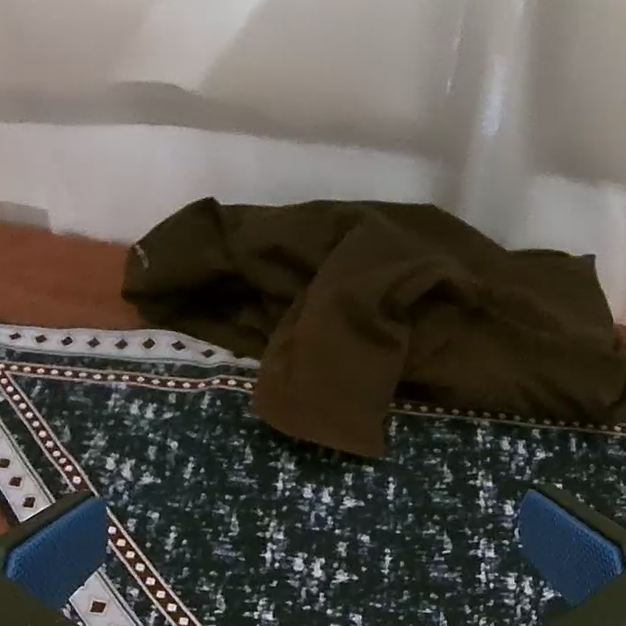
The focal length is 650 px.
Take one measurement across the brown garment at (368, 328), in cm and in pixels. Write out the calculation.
True size ≈ 32.8 cm
Edge pixels: (155, 324), (619, 334)
Size in pixels = √((619 - 155)² + (334 - 324)²) = 464 px
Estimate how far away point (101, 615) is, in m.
0.326
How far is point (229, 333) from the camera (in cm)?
45.5
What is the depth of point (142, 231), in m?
0.566
